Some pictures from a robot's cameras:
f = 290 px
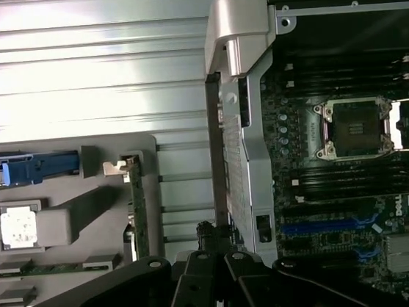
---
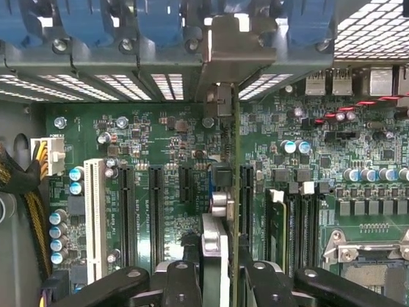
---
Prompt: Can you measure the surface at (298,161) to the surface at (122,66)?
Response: 5.9 inches

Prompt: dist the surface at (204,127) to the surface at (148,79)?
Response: 3.5 inches

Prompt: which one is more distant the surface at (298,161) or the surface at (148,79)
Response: the surface at (298,161)

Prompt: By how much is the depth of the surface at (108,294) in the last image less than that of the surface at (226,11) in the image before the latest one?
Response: 4.5 inches

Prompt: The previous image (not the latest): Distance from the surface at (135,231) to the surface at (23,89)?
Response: 9.4 inches

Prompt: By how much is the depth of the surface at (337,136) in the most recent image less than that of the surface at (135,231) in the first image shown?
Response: 3.8 inches

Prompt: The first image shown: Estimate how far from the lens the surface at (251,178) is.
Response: 8.0 inches

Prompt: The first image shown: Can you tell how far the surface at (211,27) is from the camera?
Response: 8.7 inches

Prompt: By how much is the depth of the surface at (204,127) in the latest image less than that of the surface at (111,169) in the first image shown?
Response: 1.8 inches

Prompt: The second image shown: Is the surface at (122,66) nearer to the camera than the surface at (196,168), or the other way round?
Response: the surface at (122,66)

